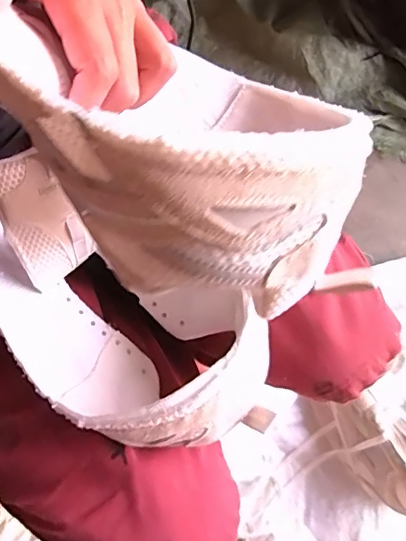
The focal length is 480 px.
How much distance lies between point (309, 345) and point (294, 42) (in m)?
0.651

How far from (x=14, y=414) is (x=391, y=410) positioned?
57.8 cm

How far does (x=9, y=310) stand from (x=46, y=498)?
0.119m

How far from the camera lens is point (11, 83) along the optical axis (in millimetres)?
166

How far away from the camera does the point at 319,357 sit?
13.90 inches

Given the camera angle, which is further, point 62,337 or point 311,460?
point 311,460

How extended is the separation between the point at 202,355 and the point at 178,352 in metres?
0.019

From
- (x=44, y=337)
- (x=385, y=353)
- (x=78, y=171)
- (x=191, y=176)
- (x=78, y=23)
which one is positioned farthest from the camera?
(x=385, y=353)

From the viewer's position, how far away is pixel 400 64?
82.9 cm

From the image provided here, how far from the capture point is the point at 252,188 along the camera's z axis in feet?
0.534

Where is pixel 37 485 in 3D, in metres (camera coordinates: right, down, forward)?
(-0.107, 0.135, 0.323)

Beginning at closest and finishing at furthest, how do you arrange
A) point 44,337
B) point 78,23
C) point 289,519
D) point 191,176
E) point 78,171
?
1. point 191,176
2. point 78,171
3. point 78,23
4. point 44,337
5. point 289,519

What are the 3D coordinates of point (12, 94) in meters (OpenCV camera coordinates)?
(-0.073, -0.068, 0.170)

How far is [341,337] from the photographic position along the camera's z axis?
1.148 ft

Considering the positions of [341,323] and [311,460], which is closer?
[341,323]

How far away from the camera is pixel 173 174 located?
6.07 inches

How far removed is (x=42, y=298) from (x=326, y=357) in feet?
0.671

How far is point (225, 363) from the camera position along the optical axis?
283mm

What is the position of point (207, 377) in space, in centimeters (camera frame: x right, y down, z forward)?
(0.1, 5.7, 28.0)

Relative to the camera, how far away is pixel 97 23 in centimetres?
20.8

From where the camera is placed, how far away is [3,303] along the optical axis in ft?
1.053

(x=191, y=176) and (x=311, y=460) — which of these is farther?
(x=311, y=460)

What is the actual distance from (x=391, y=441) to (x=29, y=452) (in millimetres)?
552
